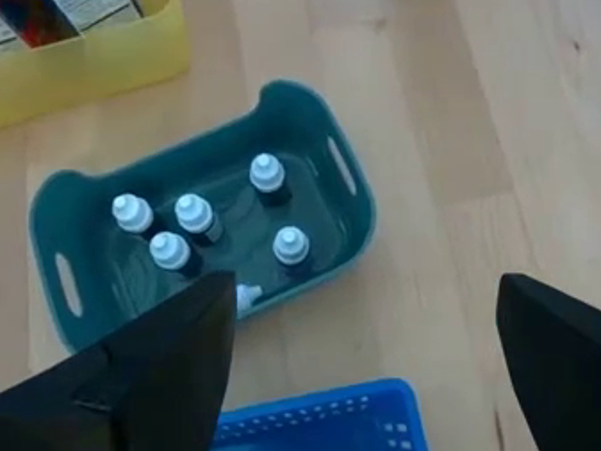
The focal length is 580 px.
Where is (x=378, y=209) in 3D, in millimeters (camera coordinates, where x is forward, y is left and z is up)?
(328, -45, 9)

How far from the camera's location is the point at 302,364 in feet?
1.007

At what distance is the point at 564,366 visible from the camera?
3.25 inches

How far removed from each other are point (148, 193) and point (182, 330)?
253mm

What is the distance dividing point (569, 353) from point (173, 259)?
233 millimetres

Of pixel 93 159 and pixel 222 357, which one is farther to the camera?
pixel 93 159

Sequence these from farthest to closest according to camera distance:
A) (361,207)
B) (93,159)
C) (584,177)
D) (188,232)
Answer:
(93,159) → (584,177) → (188,232) → (361,207)

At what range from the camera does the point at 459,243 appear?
319mm

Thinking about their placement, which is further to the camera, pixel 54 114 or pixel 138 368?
pixel 54 114

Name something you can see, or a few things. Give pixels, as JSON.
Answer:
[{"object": "blue basket", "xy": [307, 423]}]

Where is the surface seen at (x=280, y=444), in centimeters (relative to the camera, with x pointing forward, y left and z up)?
(29.5, 1.0, -11.0)

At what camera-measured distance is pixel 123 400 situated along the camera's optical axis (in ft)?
0.202

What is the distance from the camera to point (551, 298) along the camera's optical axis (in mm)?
92

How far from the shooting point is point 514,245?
31.6 centimetres

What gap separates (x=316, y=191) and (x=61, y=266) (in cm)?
13.9

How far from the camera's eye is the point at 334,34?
36.3 cm

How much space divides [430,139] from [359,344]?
0.413 ft

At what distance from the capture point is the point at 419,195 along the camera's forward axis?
1.076 feet
